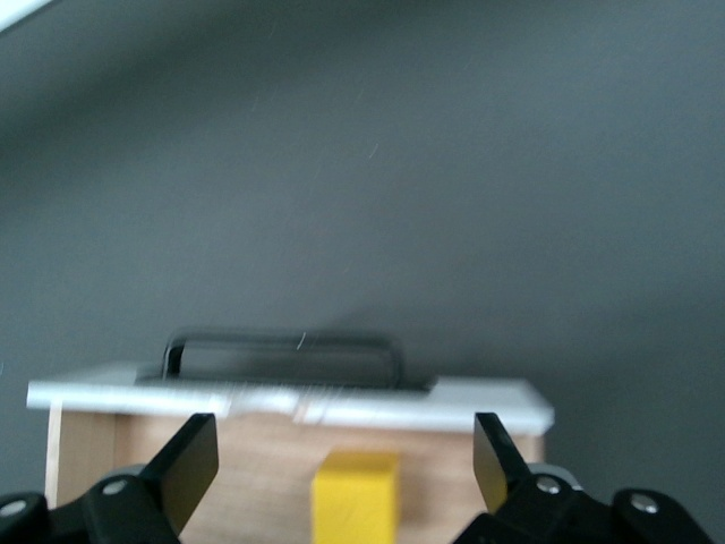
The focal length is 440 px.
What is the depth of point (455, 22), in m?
0.415
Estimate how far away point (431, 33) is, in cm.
41.8
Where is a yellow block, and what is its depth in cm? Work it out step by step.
Pixel: (356, 510)
Endpoints: (312, 496), (398, 496)
Size in pixels = 398 - 312 = 86 px
Actual size ≈ 5.4 cm
Distance from the camera = focal length · actual size / size in pixels = 440 · 5.4 / 86 = 27.6 cm
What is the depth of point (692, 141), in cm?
38.9
